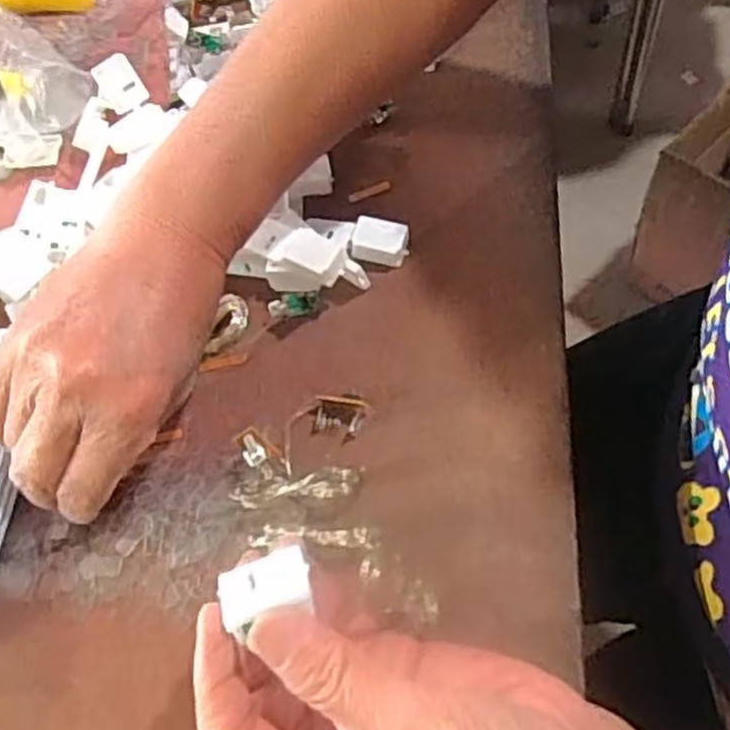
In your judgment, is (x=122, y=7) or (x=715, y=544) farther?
(x=122, y=7)

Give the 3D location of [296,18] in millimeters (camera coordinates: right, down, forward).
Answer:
(-28, -141, 300)

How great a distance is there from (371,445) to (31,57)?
27.1cm

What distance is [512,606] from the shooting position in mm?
301

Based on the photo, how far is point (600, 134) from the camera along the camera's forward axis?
1.375m

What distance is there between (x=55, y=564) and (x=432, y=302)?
19.3 cm

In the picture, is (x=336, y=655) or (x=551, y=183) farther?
(x=551, y=183)

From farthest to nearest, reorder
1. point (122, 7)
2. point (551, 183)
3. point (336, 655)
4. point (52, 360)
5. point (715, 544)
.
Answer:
1. point (122, 7)
2. point (551, 183)
3. point (715, 544)
4. point (52, 360)
5. point (336, 655)

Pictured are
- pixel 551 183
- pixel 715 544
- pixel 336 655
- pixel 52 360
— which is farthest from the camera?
pixel 551 183

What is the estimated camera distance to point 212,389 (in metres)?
0.361

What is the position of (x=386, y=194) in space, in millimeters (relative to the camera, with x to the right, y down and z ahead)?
(11, -89, 397)

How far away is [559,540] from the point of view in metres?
0.311

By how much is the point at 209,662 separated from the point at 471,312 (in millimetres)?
180

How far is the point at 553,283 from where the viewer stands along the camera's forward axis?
35.7 centimetres

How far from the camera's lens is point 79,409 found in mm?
284

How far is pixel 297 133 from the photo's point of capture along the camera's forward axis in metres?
0.314

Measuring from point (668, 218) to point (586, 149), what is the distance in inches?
19.41

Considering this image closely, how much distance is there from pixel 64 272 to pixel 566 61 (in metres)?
1.200

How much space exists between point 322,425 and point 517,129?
0.616 feet

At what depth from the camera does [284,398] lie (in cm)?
35.3

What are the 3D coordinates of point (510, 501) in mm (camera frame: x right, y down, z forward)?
(57, 51, 318)

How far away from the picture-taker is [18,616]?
0.335 m
